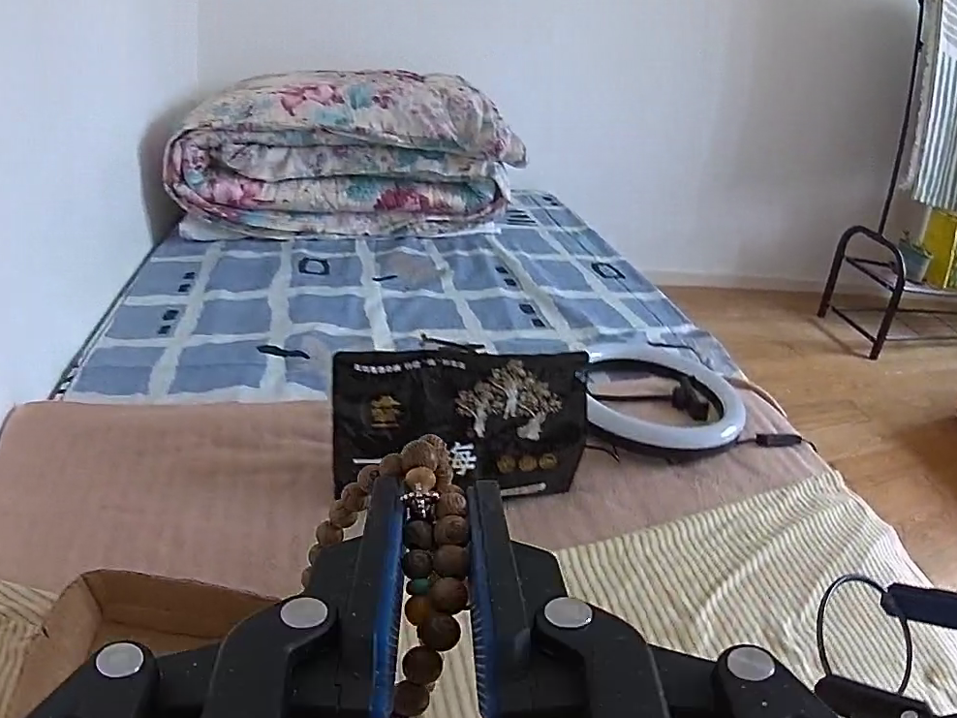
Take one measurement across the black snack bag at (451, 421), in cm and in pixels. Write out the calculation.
Actual span ≈ 23.5 cm
Edges: (333, 421), (586, 423)
Span in the image = √((586 - 333)² + (423 - 421)²) = 253 px
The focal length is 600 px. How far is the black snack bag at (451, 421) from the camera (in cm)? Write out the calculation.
Depth = focal length · actual span / span in the image = 600 · 23.5 / 253 = 55.7 cm
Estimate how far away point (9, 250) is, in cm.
57.0
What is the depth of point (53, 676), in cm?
29.9
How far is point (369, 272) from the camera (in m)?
1.073
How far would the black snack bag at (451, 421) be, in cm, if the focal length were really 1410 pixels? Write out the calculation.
Depth = focal length · actual span / span in the image = 1410 · 23.5 / 253 = 131.0 cm
